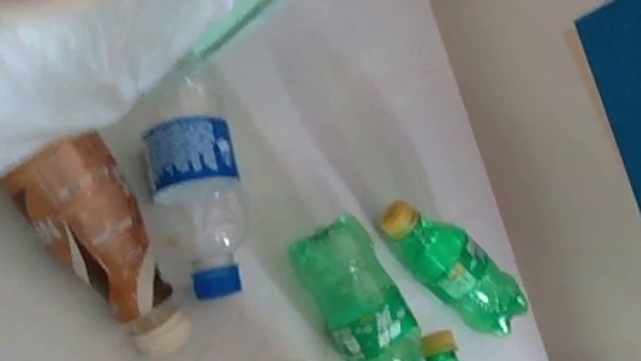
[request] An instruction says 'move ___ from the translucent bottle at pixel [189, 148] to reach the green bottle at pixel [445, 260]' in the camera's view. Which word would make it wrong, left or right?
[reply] Left
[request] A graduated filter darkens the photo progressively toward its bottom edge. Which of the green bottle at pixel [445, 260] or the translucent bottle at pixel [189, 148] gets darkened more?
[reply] The green bottle
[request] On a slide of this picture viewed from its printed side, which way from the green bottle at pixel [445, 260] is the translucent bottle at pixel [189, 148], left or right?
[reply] Left
